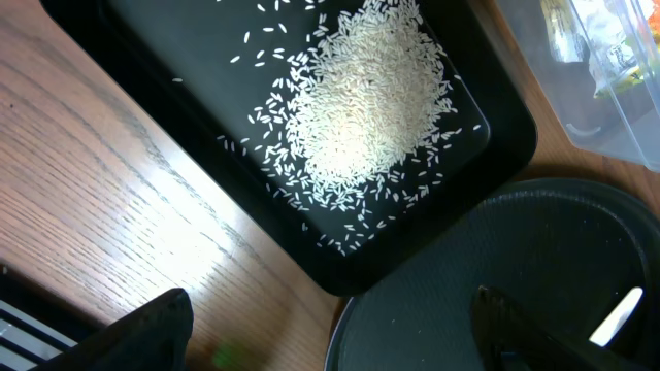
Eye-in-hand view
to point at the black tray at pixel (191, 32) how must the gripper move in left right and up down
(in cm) 9.3 cm left and 6.7 cm up should do it.
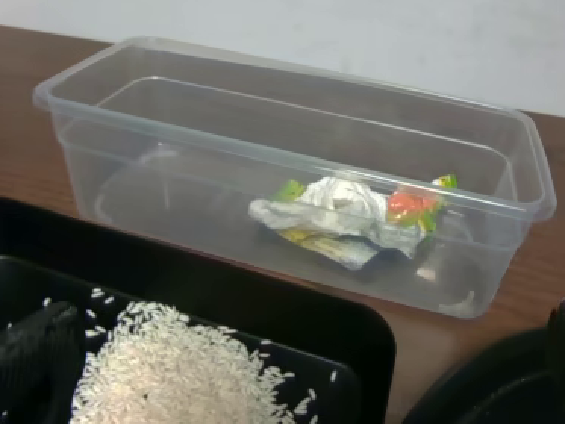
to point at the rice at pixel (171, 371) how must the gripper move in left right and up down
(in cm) 8.0 cm left and 15.0 cm down should do it.
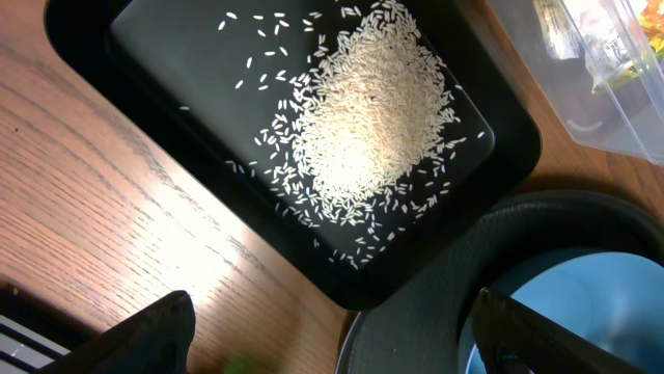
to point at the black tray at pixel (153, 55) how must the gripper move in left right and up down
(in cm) 12.1 cm left and 5.3 cm up should do it.
